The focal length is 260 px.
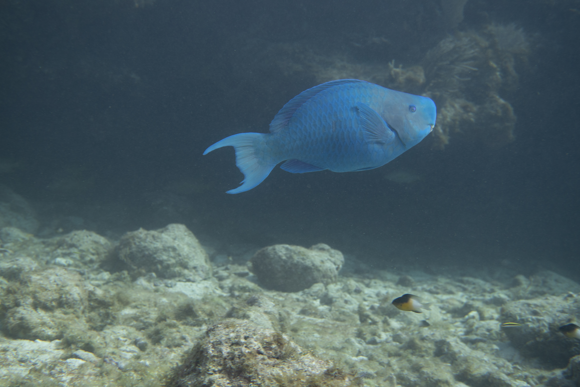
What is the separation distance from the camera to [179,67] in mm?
7379

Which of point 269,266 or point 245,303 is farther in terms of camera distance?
point 269,266

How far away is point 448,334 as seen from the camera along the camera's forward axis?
349 centimetres

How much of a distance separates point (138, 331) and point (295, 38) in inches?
298

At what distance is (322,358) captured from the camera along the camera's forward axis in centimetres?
118

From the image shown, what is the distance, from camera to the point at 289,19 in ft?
23.7

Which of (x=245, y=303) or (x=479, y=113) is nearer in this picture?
(x=245, y=303)

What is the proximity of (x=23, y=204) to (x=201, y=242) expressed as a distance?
5218 millimetres

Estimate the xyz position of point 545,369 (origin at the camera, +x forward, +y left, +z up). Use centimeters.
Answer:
(298, -296, -203)

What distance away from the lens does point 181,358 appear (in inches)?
69.2

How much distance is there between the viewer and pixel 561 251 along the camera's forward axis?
9.77m

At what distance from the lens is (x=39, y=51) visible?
6.96 m

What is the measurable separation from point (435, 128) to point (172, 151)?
296 inches

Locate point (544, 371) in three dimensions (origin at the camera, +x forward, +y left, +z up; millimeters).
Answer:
(2898, -2858, -2001)

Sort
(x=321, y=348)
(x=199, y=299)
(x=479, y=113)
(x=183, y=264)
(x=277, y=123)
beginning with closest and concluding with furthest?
1. (x=277, y=123)
2. (x=321, y=348)
3. (x=199, y=299)
4. (x=183, y=264)
5. (x=479, y=113)

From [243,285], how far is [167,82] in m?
6.39

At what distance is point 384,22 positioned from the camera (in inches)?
286

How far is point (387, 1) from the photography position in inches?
282

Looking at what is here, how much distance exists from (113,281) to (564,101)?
12.8 m

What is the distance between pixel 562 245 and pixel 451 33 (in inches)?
360

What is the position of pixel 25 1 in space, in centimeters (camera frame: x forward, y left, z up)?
(644, 660, 479)

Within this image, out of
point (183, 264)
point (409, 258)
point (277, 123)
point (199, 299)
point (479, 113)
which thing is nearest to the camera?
point (277, 123)

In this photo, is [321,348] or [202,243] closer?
[321,348]
